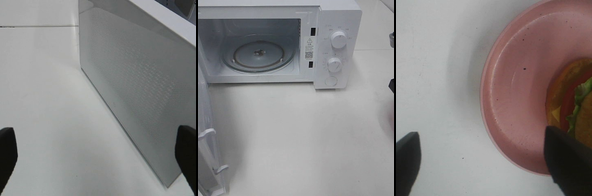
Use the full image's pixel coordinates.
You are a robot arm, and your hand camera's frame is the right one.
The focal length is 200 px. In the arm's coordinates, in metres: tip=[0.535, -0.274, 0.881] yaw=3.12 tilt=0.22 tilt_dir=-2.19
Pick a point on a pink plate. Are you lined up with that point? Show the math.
Pink plate: at (520, 94)
Spot straight below the gripper: (465, 102)
Offset right in the picture ≈ 0.064 m
Offset up in the picture ≈ 0.006 m
Picture right, in the arm's axes = (cos(yaw), sin(yaw)) = (cos(3.12), sin(3.12)) = (-1.000, 0.022)
Picture up, in the arm's axes = (-sin(yaw), cos(yaw)) = (-0.022, -1.000)
Move = offset right * picture right + offset up * picture up = 0.064 * (-1.000, 0.022) + 0.006 * (-0.022, -1.000) = (-0.064, -0.005) m
Target = tip + move = (0.535, -0.274) + (-0.064, -0.005) = (0.471, -0.279) m
Distance to move = sqrt((-0.064)^2 + (-0.005)^2) = 0.064 m
Lined up (within 0.02 m)? 0.064 >= 0.02, so no
